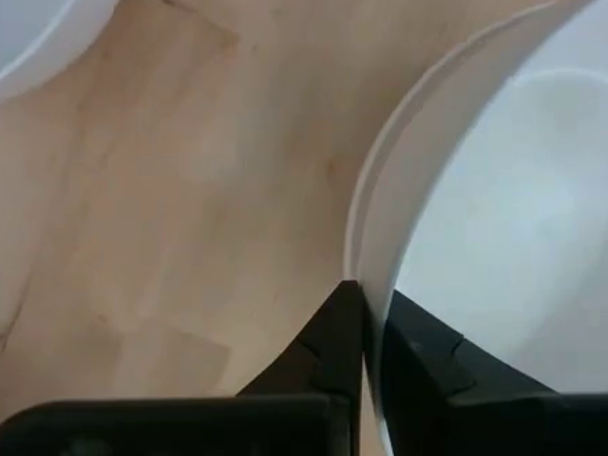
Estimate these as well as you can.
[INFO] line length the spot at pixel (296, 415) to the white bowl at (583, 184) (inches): 5.2
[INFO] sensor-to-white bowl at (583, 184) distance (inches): 5.1
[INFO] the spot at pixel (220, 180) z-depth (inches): 7.3
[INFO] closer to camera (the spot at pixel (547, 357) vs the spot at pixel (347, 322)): spot at pixel (347, 322)
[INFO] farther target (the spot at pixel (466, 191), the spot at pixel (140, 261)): spot at pixel (140, 261)
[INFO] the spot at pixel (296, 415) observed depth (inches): 1.4
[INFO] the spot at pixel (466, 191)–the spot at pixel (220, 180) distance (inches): 4.0
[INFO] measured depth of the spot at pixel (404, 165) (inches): 3.8
